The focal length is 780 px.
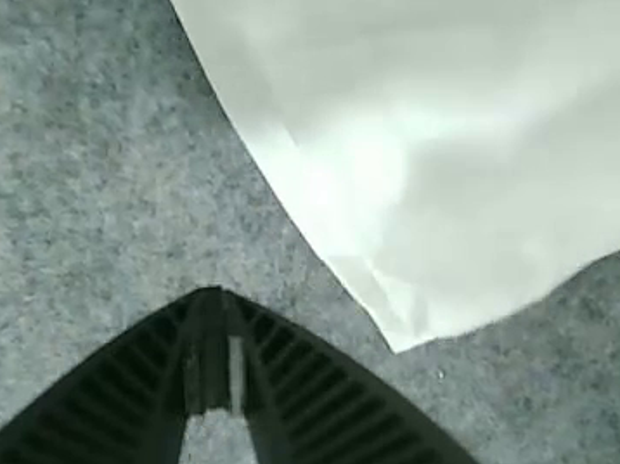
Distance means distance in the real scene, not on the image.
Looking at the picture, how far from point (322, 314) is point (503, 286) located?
0.040 m

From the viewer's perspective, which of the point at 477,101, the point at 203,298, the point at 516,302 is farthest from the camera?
the point at 516,302

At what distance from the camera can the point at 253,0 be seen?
5.50 inches

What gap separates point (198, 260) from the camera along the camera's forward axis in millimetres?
165

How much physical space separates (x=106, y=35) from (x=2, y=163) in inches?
1.33

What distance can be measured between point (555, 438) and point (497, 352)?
31 mm

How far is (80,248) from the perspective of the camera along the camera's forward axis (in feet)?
0.529

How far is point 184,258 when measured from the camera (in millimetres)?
165

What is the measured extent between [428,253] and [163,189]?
58mm

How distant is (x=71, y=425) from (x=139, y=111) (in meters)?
0.071

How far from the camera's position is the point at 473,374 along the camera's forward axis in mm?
187

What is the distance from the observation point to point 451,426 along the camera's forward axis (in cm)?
19.4

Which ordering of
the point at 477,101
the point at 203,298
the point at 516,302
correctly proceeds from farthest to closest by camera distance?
1. the point at 516,302
2. the point at 477,101
3. the point at 203,298

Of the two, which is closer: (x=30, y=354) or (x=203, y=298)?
(x=203, y=298)

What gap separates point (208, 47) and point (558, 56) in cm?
6.7

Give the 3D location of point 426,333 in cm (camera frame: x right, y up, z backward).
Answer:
(2.6, -2.3, -17.8)

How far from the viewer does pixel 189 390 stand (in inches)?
4.46

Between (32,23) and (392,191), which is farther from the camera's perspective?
(392,191)

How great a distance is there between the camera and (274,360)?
11.0cm

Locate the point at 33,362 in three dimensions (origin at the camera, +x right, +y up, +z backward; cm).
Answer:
(-6.2, -2.9, -17.4)

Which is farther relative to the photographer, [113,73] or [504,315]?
[504,315]

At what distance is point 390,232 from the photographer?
165 mm

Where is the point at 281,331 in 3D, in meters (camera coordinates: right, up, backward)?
(-0.004, -0.015, -0.116)
